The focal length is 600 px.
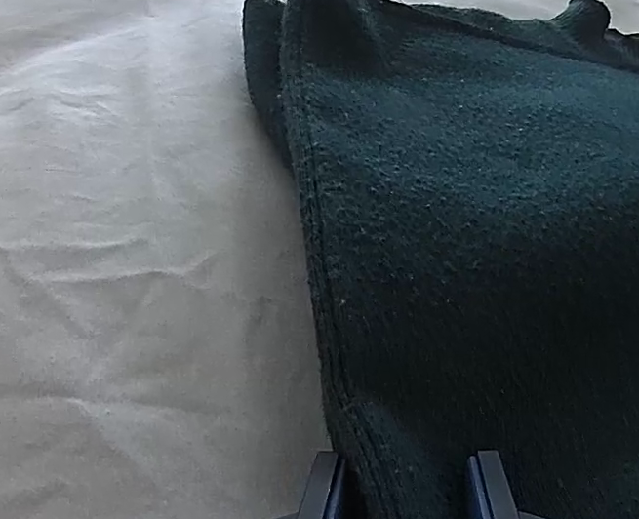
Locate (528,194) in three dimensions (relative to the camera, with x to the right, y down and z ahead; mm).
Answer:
(57, -19, 158)

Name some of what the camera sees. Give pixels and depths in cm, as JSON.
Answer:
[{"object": "dark green knitted garment", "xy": [619, 275], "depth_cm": 14.1}]

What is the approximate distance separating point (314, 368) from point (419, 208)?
48 mm

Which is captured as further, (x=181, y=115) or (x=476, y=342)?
(x=181, y=115)

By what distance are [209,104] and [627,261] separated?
0.148 m

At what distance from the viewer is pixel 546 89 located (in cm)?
22.6

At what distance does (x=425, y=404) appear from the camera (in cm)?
12.2

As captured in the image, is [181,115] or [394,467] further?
[181,115]

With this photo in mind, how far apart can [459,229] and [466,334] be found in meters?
0.029

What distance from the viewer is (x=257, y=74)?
0.213 metres

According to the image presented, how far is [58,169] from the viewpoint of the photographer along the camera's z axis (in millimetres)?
177

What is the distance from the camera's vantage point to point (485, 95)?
21.3cm

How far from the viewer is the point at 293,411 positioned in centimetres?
13.0

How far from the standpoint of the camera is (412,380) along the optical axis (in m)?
0.124

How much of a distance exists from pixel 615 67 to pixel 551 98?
0.088m

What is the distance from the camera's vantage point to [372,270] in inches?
5.42

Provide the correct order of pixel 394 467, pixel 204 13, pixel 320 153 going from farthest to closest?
1. pixel 204 13
2. pixel 320 153
3. pixel 394 467

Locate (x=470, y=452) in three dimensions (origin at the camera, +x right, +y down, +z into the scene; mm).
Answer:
(31, 40, 116)
